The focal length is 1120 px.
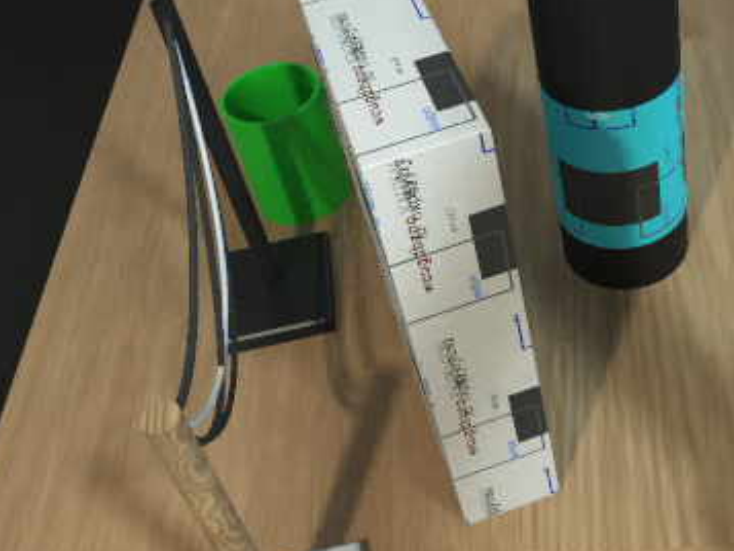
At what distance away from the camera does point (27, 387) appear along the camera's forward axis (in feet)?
2.685

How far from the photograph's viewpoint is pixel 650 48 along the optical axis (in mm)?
617

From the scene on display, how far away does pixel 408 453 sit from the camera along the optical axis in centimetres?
70.3

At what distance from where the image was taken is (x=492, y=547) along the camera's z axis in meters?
0.644

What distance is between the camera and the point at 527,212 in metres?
0.826

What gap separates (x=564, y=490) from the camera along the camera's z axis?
2.159ft

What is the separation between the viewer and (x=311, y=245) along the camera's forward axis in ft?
2.729

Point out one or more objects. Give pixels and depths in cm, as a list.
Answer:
- mug (290, 147): 82.1 cm
- bottle (609, 66): 62.1 cm
- box (432, 218): 49.3 cm
